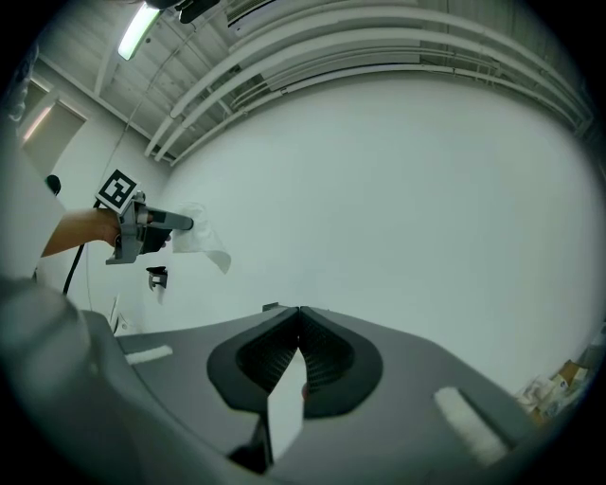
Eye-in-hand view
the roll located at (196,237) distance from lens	26.1cm.
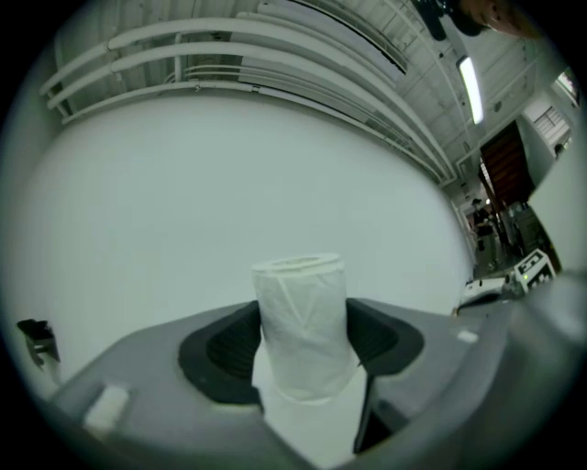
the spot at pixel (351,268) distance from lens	55.0cm.
